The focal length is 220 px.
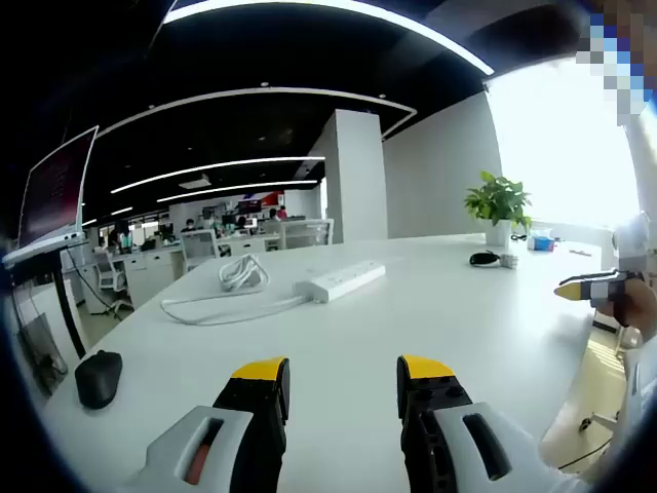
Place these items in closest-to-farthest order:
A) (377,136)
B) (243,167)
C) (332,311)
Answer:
(332,311), (377,136), (243,167)

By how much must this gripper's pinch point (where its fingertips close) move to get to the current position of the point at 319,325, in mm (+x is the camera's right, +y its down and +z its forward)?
(-22, 43, 161)

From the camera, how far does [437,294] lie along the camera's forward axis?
359 mm

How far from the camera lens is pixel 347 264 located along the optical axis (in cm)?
63.4

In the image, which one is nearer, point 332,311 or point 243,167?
point 332,311

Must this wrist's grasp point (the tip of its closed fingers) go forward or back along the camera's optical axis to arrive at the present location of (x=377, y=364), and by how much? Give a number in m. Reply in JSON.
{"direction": "forward", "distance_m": 0.071}

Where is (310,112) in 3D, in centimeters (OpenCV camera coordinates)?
(-44.9, -238.1, 298.9)

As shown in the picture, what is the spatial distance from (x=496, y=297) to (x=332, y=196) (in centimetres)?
326.3

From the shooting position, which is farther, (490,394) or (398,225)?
(398,225)

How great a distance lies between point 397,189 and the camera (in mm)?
3704

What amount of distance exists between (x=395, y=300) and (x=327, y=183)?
3379 mm

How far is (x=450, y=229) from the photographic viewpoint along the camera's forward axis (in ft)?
9.057

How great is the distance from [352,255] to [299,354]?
1.916 ft

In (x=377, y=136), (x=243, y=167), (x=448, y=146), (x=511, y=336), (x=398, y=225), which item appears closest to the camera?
(x=511, y=336)

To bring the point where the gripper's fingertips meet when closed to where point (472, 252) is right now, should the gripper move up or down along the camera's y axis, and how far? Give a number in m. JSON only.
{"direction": "up", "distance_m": 0.068}

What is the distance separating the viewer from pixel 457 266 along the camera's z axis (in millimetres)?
535

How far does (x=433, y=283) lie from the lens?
417 millimetres

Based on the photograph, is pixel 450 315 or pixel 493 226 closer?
pixel 450 315

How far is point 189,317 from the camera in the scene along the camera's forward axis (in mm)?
289

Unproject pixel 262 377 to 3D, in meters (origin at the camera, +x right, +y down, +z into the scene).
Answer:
(-0.033, 0.052, 0.080)

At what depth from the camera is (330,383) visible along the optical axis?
171mm

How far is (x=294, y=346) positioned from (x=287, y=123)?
13.109 ft

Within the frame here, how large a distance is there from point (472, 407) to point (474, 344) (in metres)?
0.191

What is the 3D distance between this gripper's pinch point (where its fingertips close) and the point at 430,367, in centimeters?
6.1

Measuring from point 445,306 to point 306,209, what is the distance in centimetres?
502.6

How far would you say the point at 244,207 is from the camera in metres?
4.879

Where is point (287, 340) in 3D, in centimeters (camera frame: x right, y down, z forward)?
(-6.1, 10.2, 24.7)
